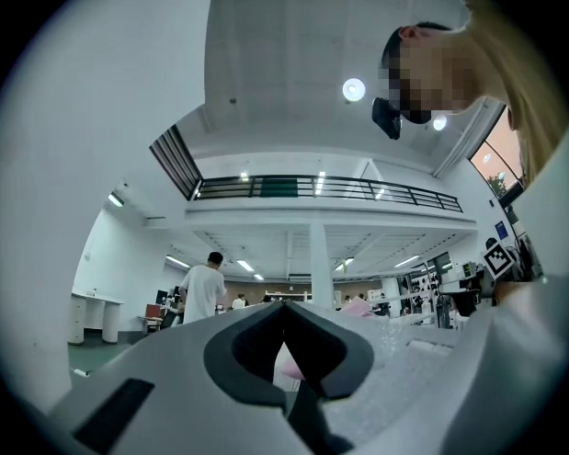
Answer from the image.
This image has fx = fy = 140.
* **farther item, point column 201, row 153 vs point column 260, row 187:** Point column 201, row 153
* **sensor-to-point column 364, row 126 distance:** 364 cm
* **point column 225, row 211 depth from viewpoint:** 253 cm
* **point column 188, row 188 camera range:** 271 cm
* **3D dist point column 188, row 188 to point column 225, row 211:** 118 cm
* **point-to-point distance point column 300, row 132–point column 260, row 187:** 233 cm
* **distance from camera to point column 300, row 132:** 376 cm
